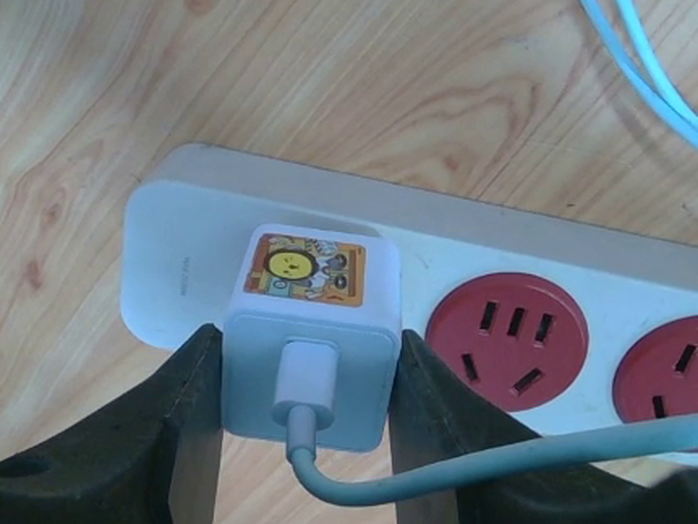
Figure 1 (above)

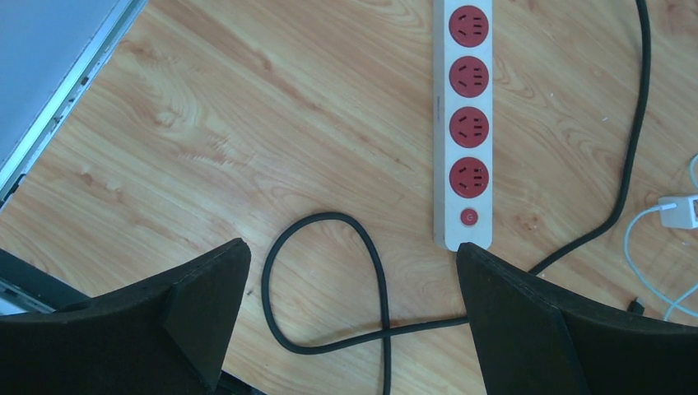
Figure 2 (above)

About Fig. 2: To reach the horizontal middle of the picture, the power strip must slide left.
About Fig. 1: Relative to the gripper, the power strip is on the left.
